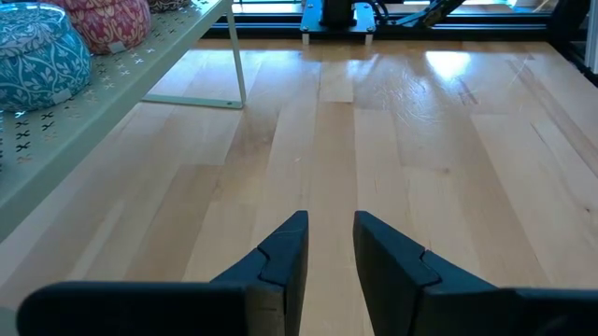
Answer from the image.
> What's the range from the camera to the surface at (182, 132)?
0.361 m
> How far is the surface at (287, 239) located from the surface at (387, 77)?
0.405 m
> If I drew a straight line from the surface at (410, 190) to the surface at (182, 132), how long would it be?
0.265 m
> Say whether the surface at (339, 94) sits closer to the lens than the surface at (287, 239) does. Yes or no?
No
> How much distance lies between the surface at (213, 204) and the surface at (237, 132), point to point?
0.107 m
> the surface at (410, 190) further from lens than the surface at (237, 132)
Yes or no?
No
> How far off is the surface at (213, 204) from whoever took this picture?
0.286 m
> What depth does the camera see the surface at (387, 77) at?
0.433 m
